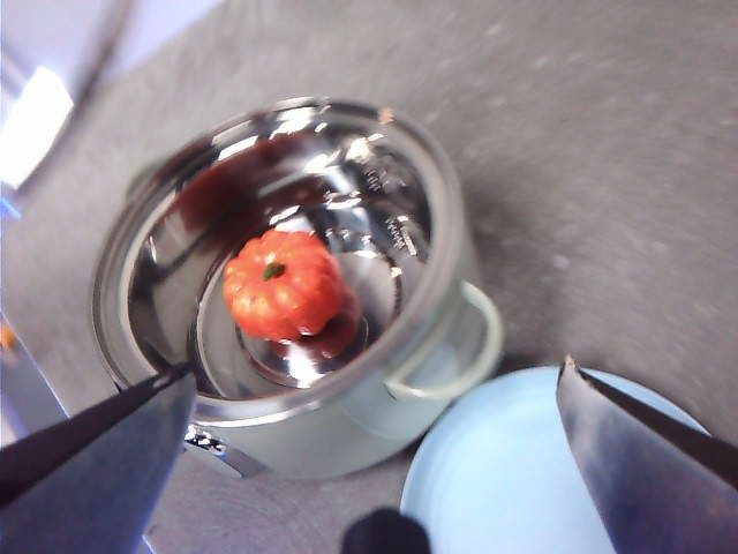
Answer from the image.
With y pointing up, when moving the mouse from the orange-red pumpkin to the steamer, is the vertical offset positive or negative?
Negative.

Which half of the photo would you search to find the part of the blue plate at pixel [507, 473], right or left?
Right.

Pushed sideways the short way to the frame's border, which border does the blue plate at pixel [507, 473] hit, right or left?
Right.

In image coordinates where y increases downward, which object has the bigger y value: the orange-red pumpkin or the steamer?
The steamer.

